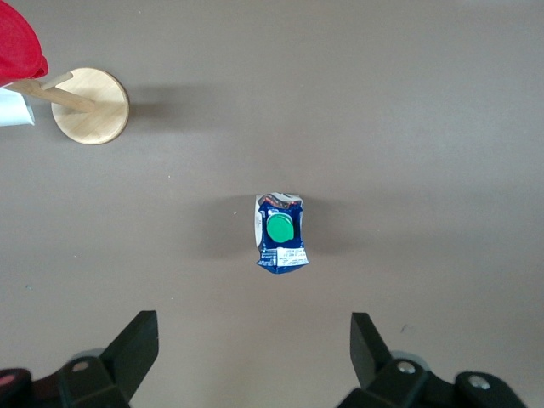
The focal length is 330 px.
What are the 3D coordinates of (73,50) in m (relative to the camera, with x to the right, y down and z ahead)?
(-0.335, -0.262, 0.544)

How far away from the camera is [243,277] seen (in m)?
0.60

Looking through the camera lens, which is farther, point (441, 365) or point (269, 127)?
point (441, 365)

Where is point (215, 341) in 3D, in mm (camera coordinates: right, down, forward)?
(-112, 252, 619)

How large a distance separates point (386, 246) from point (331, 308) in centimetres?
15.3

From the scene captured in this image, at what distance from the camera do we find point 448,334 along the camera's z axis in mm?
624

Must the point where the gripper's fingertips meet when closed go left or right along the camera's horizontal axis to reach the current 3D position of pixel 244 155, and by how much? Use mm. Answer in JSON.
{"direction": "left", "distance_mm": 42}

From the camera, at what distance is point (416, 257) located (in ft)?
1.97

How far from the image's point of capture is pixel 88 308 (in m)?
0.61

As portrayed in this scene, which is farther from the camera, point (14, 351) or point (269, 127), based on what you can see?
point (14, 351)

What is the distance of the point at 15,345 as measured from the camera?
0.61 meters

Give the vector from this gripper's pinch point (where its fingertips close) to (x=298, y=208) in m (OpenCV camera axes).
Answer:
(0.040, -0.061, 0.246)

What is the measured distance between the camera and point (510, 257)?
0.60 meters

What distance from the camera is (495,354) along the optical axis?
2.071ft

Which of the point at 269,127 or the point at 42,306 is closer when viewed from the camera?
the point at 269,127

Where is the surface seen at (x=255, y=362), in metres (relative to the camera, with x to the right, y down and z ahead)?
(-0.037, 0.296, 0.626)

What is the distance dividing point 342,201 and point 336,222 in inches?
1.55

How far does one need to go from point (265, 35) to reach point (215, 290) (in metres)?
0.45

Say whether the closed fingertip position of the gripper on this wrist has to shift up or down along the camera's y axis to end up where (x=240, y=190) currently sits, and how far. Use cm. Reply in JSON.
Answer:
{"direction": "up", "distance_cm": 9.2}

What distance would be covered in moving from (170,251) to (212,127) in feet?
0.76

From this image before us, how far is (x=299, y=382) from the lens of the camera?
633 millimetres

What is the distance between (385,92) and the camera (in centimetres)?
56.0

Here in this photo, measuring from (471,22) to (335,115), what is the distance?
0.893 ft

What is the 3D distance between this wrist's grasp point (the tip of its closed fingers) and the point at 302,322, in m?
0.48

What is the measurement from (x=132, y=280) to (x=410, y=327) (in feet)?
1.73
